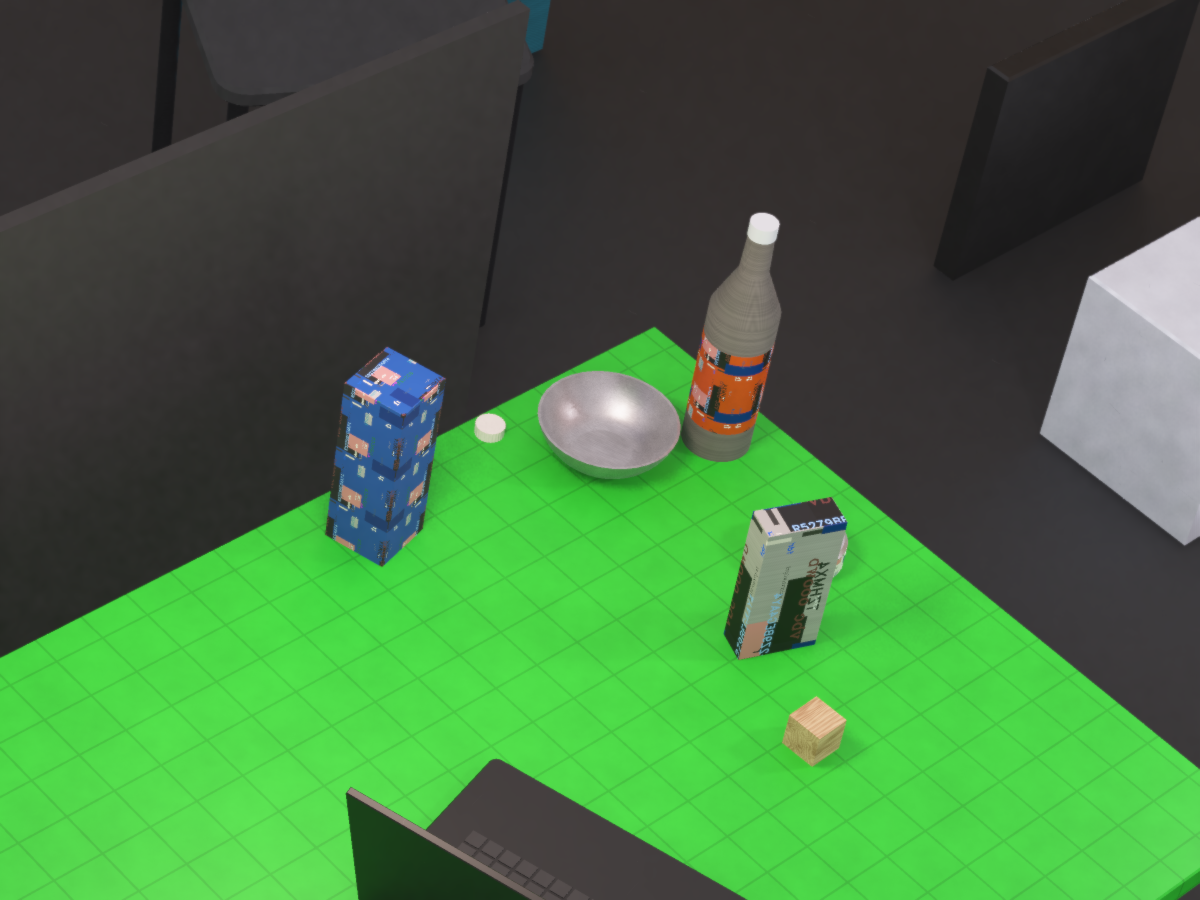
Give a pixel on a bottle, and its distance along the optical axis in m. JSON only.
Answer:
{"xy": [735, 352], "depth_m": 3.623}

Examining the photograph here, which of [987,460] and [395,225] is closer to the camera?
[395,225]

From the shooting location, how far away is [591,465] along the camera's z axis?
3624 millimetres

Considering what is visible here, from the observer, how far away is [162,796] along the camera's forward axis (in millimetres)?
3272

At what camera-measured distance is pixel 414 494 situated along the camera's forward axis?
351.9cm

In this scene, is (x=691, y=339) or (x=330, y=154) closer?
(x=330, y=154)

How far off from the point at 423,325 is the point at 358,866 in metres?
1.061

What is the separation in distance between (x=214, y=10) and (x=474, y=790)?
66.24 inches

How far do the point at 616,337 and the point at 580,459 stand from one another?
4.582ft

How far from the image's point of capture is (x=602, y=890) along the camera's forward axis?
3.250 m

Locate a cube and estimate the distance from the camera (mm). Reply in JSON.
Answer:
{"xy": [814, 731], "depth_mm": 3400}

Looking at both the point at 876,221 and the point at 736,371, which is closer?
the point at 736,371

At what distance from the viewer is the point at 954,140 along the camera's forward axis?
215.72 inches

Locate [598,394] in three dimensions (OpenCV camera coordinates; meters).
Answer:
(-0.002, -0.060, 3.739)

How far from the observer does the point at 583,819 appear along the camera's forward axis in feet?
10.863

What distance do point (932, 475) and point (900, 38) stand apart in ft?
3.424

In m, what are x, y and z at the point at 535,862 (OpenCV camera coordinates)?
(-0.060, 0.386, 3.263)

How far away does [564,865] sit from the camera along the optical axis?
3.266 metres

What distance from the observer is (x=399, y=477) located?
346.2 cm
